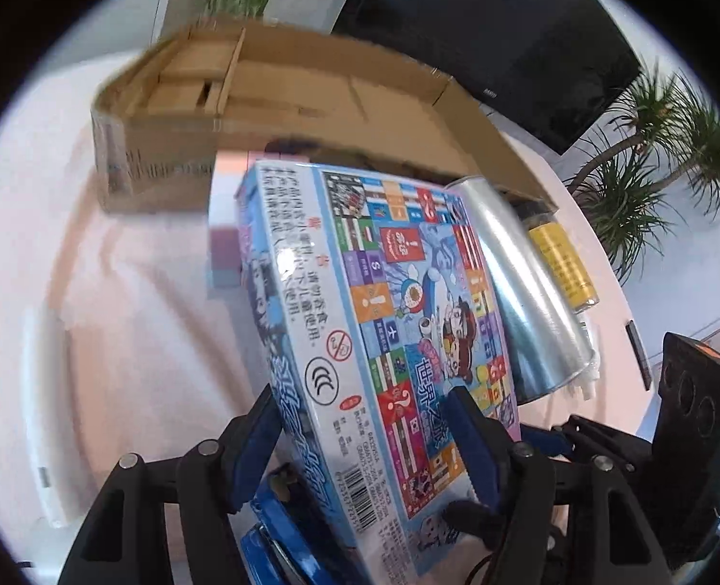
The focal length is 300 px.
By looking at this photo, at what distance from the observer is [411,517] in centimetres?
9.7

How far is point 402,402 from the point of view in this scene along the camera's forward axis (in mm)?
108

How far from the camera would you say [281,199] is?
97mm

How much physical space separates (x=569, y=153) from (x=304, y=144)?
1551 mm

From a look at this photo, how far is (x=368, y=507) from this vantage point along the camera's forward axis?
3.44 inches

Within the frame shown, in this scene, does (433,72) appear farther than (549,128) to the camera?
No

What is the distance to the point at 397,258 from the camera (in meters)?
0.124

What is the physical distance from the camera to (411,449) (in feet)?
0.344

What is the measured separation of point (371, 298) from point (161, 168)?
0.163 m

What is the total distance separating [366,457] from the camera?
0.303 feet

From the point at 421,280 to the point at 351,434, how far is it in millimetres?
73

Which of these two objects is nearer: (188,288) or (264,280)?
(264,280)

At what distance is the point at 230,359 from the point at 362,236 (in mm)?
98

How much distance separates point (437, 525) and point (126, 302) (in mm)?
205

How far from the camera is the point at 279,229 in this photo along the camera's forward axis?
0.309 ft

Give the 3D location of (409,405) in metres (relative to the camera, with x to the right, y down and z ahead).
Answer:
(0.019, 0.044, 0.109)

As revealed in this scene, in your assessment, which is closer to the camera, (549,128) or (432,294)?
(432,294)

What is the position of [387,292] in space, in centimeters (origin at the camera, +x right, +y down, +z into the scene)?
(1.1, 0.0, 11.6)

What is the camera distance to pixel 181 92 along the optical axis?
0.170m

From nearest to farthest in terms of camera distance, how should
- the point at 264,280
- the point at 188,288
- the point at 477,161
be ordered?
1. the point at 264,280
2. the point at 188,288
3. the point at 477,161

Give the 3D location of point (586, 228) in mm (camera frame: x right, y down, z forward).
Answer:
(586, -175, 588)

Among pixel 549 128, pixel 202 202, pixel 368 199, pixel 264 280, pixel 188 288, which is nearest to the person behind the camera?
pixel 264 280
